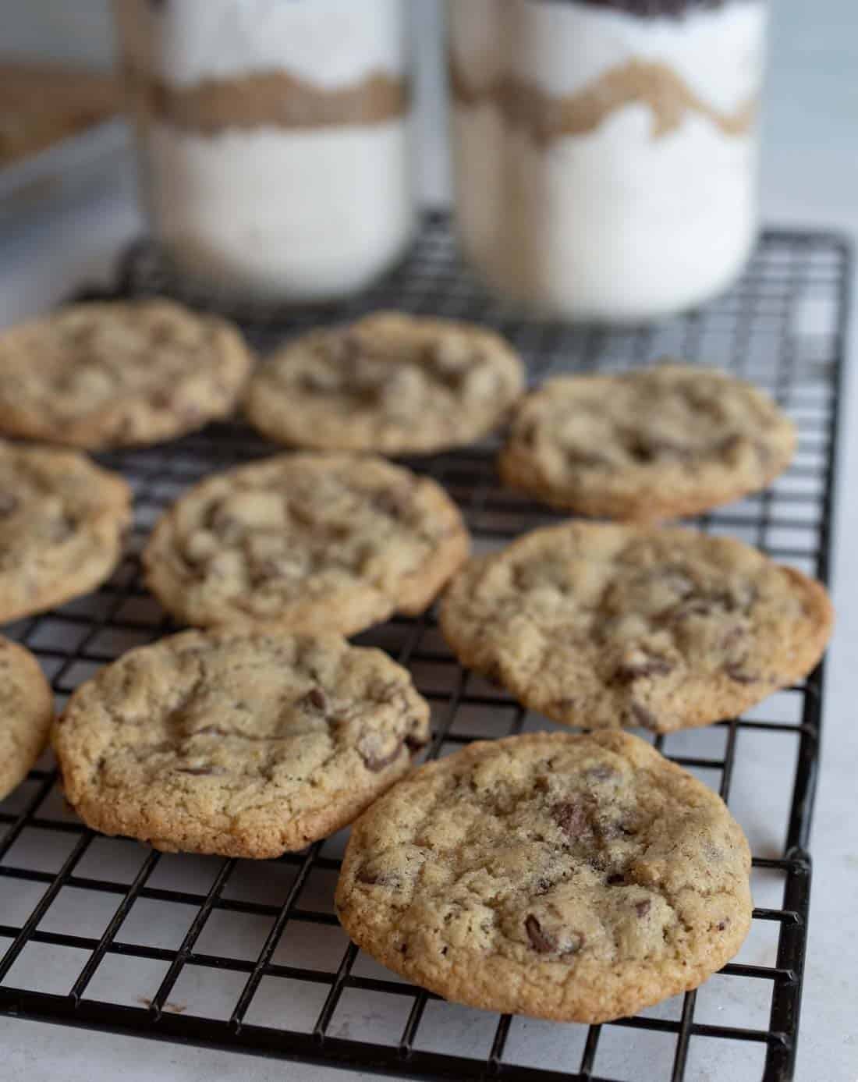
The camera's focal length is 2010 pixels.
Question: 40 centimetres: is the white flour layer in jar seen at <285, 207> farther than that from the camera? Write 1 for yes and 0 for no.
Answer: 1

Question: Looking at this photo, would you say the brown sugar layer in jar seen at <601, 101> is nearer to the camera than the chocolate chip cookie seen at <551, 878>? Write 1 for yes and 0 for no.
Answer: 0

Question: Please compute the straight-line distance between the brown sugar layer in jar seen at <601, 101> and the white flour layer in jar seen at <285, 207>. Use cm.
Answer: 10.9 centimetres

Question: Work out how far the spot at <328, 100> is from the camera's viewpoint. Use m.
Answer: 0.619 metres

